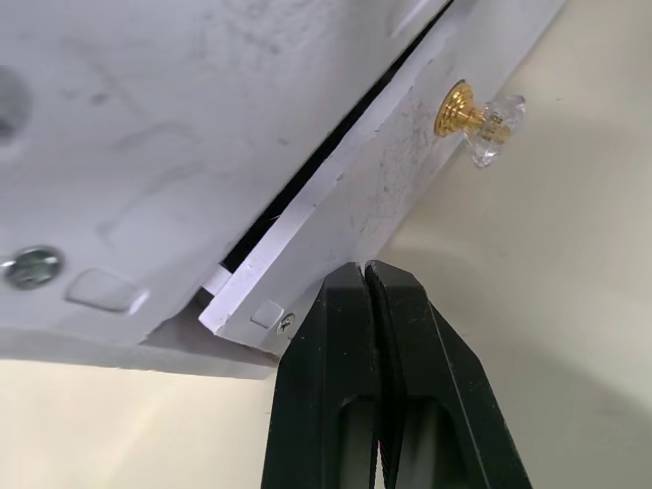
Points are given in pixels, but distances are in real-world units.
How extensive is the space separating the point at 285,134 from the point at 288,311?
40 millimetres

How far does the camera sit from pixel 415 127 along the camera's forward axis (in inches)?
3.45

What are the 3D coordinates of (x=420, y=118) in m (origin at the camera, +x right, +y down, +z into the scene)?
(0.021, -0.027, 0.087)

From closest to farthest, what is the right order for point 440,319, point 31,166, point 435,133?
1. point 31,166
2. point 440,319
3. point 435,133

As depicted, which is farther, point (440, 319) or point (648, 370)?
point (648, 370)

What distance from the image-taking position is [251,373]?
0.101 meters

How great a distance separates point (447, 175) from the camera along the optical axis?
0.130 meters

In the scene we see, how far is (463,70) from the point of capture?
9.0 centimetres

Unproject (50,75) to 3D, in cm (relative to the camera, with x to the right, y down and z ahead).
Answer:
(-3.0, -1.9, 4.4)

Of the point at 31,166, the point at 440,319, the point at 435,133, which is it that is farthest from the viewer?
the point at 435,133

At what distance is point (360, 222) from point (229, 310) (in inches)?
1.42

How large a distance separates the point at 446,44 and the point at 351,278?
5.1cm

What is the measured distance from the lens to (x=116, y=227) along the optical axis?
0.188 feet

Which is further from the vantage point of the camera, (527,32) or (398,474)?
(527,32)

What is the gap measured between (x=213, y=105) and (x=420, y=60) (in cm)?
4.4

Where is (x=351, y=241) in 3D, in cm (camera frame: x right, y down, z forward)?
(0.6, 0.0, 9.5)

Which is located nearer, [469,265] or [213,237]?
[213,237]

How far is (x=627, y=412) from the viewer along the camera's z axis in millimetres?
97

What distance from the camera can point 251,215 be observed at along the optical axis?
0.069m

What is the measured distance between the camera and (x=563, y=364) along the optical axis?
0.343 feet

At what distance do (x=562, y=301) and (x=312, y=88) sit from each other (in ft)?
0.299

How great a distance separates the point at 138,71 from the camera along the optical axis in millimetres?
50

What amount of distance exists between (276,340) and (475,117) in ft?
0.228
